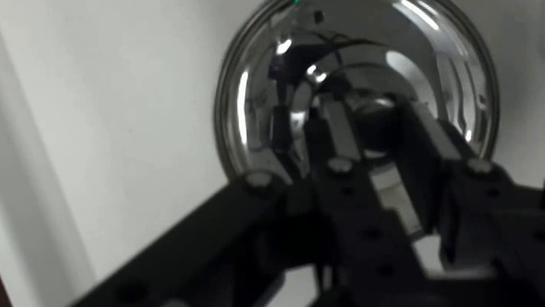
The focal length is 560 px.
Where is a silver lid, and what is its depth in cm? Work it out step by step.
Location: (356, 36)
Edges: (218, 85), (487, 53)
Span in the image = sqrt((487 - 218)**2 + (85 - 53)**2) = 271 px
Physical span ~ 9.0 cm
Distance from the camera = focal length * physical span / span in the image = 560 * 9.0 / 271 = 18.6 cm
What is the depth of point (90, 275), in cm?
26.6
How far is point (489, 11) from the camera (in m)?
0.231
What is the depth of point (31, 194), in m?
0.259
